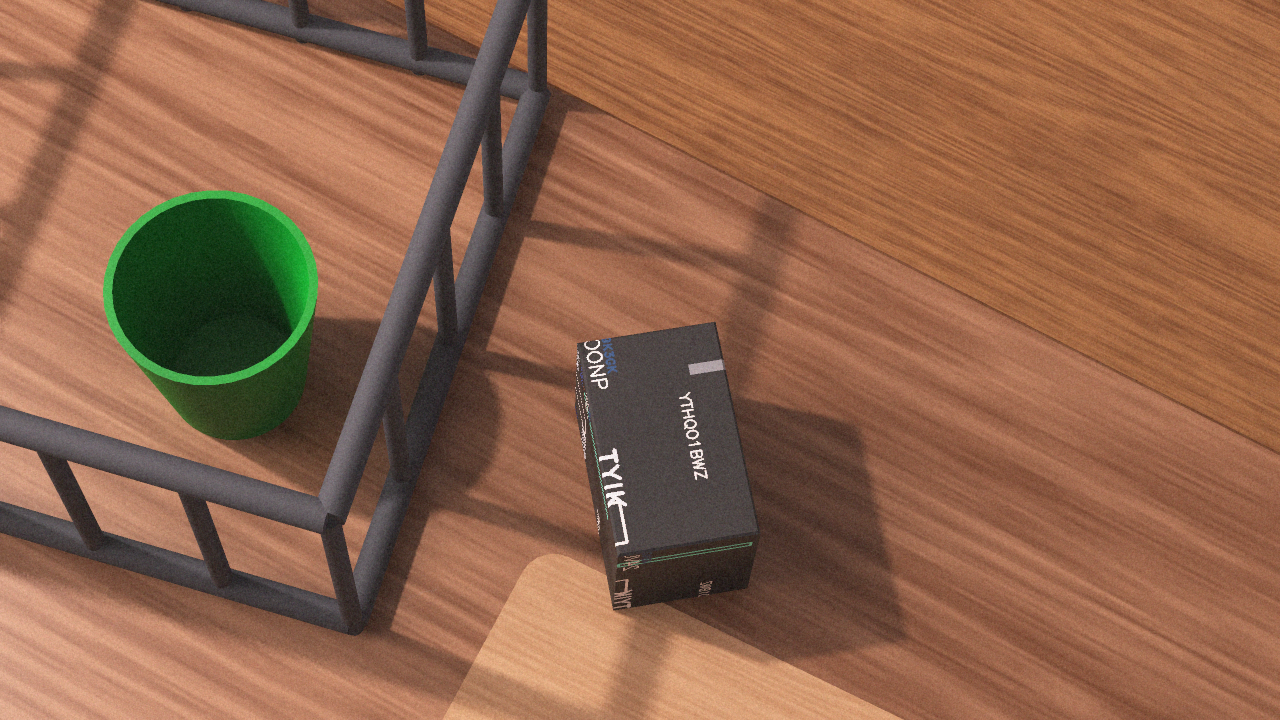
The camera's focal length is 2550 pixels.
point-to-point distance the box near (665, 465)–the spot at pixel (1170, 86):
106 centimetres.
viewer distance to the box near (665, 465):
84 centimetres.
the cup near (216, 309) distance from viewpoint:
91 centimetres.
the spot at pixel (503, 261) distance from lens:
93 centimetres.
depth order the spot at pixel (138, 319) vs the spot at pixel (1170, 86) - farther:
The spot at pixel (1170, 86).
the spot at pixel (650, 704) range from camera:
87 centimetres.
